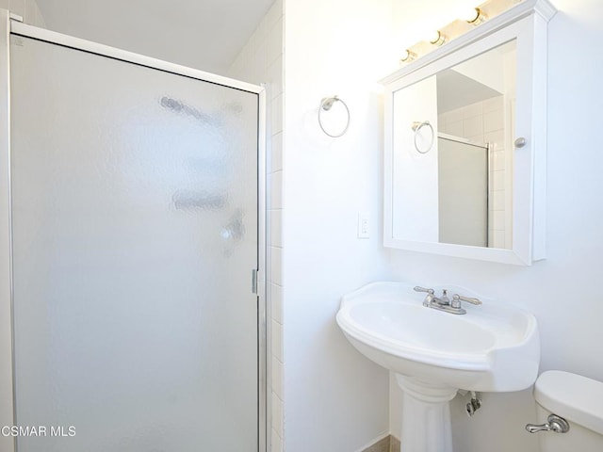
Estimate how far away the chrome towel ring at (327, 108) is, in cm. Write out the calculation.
Edge pixels: (333, 95), (333, 138)
Actual size ~ 19.2 cm
Size in pixels = 138 - 95 = 43 px
Focal length ~ 280 px
Depth = focal length * actual size / size in pixels = 280 * 19.2 / 43 = 125.0 cm
